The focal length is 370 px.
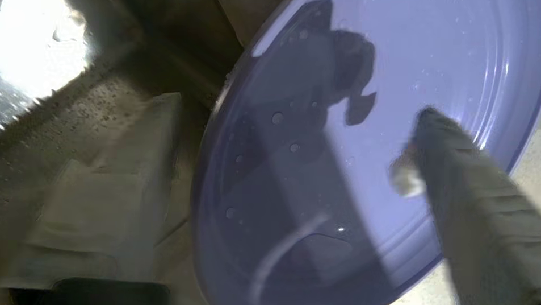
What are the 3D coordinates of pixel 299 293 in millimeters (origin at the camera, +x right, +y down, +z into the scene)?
(15, 74, 196)

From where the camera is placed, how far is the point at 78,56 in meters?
0.28

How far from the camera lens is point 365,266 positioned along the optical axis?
0.725 ft

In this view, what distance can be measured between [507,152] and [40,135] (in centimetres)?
32.7

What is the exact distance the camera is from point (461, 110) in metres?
0.20

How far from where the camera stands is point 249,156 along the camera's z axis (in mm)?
139

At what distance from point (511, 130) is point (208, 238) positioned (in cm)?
18.1

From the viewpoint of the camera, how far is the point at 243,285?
0.535ft

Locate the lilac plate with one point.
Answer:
[381,118]

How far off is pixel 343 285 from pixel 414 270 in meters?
0.05

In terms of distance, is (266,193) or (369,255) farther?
(369,255)

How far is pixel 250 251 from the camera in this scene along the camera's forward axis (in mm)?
162

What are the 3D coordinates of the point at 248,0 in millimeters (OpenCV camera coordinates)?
(-8, -54, 126)

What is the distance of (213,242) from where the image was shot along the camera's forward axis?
13.8 centimetres

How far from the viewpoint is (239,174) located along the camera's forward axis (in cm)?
14.0

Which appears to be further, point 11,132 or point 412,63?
point 11,132
